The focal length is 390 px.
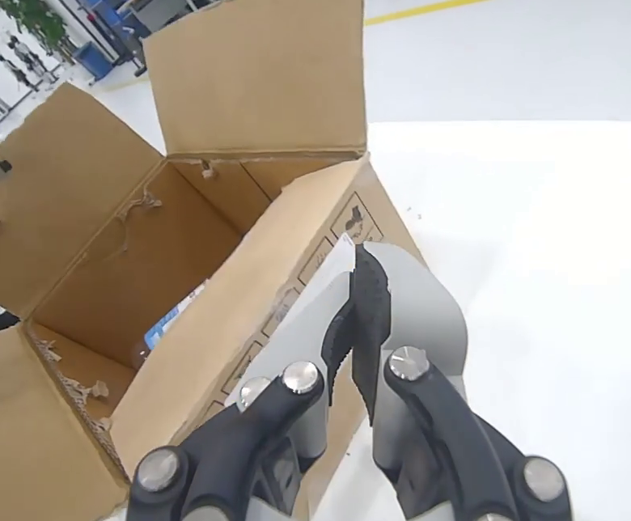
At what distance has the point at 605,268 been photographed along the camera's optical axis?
0.28m

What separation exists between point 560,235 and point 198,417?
312 millimetres

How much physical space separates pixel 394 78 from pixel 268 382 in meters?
2.06

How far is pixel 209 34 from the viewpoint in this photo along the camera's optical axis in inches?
13.81

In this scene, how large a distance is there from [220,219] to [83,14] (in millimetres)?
5892

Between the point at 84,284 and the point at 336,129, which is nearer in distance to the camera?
the point at 336,129

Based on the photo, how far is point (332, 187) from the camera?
26.1 centimetres

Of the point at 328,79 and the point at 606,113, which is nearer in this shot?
the point at 328,79

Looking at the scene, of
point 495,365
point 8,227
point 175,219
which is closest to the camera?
point 495,365

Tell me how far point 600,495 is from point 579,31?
5.813 feet

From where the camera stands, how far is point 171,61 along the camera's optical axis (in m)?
0.41

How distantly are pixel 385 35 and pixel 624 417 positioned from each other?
2460 millimetres

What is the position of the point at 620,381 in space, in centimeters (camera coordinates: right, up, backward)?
(20.3, -8.1, -23.1)

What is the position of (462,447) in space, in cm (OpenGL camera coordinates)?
(2.6, -3.4, -6.6)

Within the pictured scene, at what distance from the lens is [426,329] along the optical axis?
95mm

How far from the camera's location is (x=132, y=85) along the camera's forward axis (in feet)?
15.87

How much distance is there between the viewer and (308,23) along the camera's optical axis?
0.27 meters

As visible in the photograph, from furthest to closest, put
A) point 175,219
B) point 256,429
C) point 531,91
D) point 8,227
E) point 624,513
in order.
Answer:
point 531,91 > point 175,219 > point 8,227 > point 624,513 > point 256,429

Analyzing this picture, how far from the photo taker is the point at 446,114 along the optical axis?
4.995 feet

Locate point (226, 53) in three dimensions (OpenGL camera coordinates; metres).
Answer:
(-0.077, 0.176, -0.341)

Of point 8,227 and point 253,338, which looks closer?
point 253,338

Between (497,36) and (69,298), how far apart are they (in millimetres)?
1927

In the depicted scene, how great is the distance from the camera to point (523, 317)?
294 millimetres
